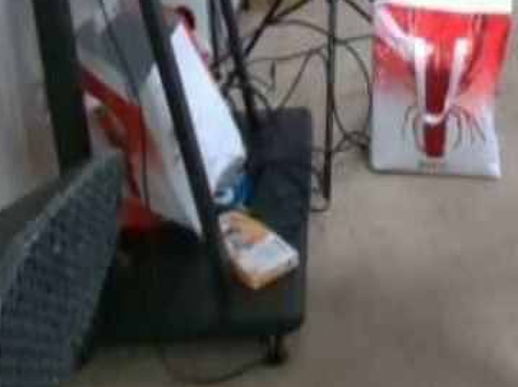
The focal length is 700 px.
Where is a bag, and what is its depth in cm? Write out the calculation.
Location: (439, 35)
Edges: (374, 75), (497, 83)
Span in pixels = √((497 - 374)² + (83 - 75)²) = 123 px
True span ≈ 26.2 cm
Depth = focal length · true span / span in pixels = 700 · 26.2 / 123 = 149.1 cm
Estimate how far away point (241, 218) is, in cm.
123.6
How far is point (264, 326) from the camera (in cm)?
106.9
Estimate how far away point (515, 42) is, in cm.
224.1
